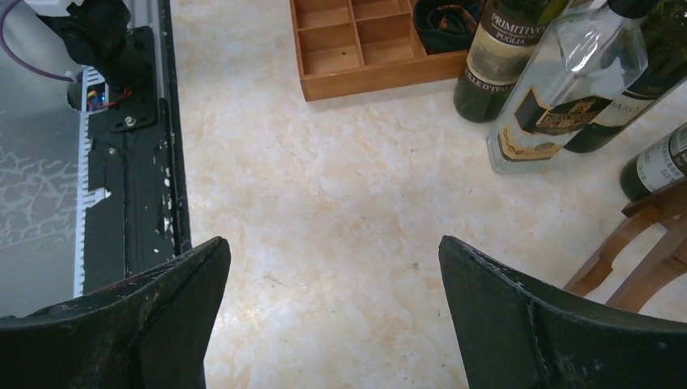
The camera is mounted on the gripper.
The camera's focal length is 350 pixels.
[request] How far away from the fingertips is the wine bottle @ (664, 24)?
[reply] Approximately 0.355 meters.
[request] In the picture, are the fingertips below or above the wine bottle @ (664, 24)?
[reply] Below.
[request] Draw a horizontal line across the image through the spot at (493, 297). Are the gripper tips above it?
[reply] Yes.
